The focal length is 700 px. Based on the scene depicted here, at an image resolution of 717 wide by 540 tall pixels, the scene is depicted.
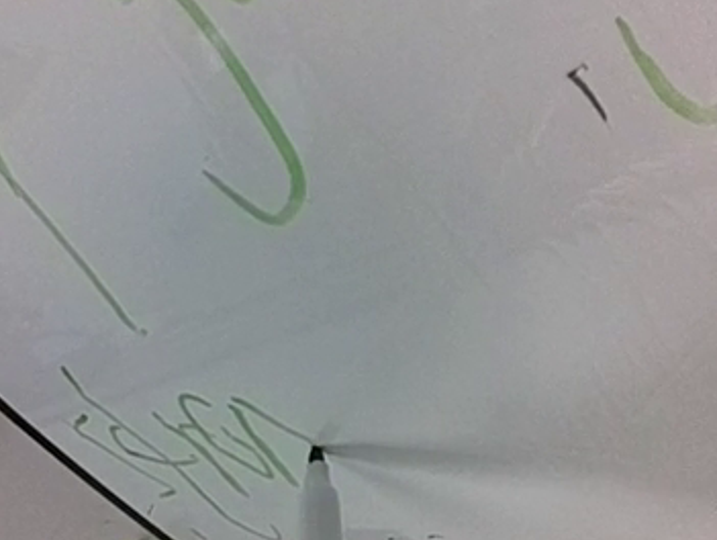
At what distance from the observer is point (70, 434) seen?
18.8 centimetres

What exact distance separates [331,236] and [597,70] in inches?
1.73

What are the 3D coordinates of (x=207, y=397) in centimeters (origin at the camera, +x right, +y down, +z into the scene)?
(-3.1, 2.6, 14.3)

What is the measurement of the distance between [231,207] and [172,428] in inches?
3.15

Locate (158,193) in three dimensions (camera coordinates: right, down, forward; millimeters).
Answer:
(-30, -12, 102)

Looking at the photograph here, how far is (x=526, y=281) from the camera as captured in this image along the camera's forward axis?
0.302 feet

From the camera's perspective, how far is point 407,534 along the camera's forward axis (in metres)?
0.16

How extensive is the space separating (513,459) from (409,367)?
29mm

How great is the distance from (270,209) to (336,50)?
0.03m

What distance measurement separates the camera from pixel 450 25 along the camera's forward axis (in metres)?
0.07

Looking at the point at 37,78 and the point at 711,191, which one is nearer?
the point at 711,191

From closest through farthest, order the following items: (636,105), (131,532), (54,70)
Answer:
(636,105), (54,70), (131,532)

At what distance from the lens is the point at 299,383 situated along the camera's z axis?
0.416ft

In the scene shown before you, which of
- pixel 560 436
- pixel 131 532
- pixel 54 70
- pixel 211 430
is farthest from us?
pixel 131 532

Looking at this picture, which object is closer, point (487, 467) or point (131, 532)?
point (487, 467)

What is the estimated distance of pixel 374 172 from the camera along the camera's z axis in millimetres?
87

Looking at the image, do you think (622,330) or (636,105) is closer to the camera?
(636,105)

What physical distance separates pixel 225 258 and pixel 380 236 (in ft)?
0.09

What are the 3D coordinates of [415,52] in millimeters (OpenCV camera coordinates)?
(6, -23, 74)

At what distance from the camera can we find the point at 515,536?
145mm

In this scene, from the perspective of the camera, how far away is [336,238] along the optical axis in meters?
0.10

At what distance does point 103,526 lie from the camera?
31.0cm
